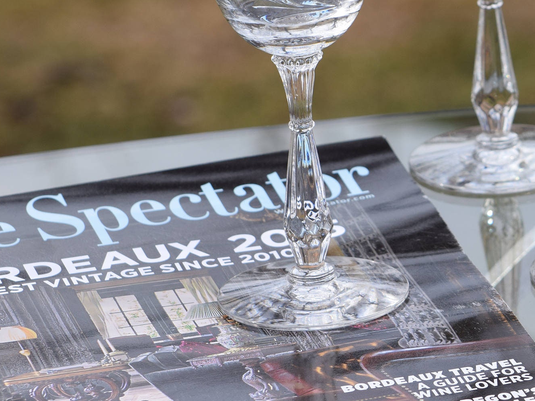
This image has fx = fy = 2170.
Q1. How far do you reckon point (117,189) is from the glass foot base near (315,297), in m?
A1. Approximately 0.13 m.

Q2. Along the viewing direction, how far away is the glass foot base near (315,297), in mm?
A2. Approximately 813 mm.

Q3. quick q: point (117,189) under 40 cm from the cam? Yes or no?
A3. No.

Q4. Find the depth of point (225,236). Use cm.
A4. Approximately 87 cm.

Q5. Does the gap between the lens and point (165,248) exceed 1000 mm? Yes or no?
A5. No.

